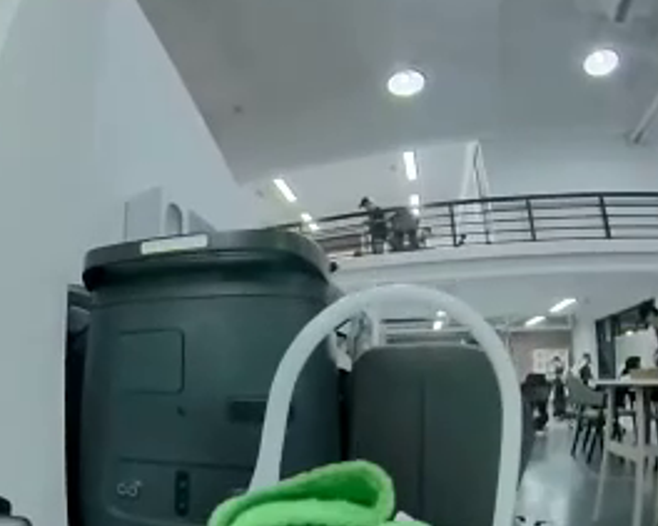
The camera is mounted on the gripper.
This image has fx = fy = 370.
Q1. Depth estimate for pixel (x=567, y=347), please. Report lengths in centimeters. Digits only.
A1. 540.1

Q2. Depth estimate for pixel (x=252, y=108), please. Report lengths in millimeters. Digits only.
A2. 5472

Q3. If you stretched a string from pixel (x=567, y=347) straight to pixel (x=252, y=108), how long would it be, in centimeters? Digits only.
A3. 577.5

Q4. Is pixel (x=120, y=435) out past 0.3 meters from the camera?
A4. Yep

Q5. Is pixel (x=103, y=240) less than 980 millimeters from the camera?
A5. Nope

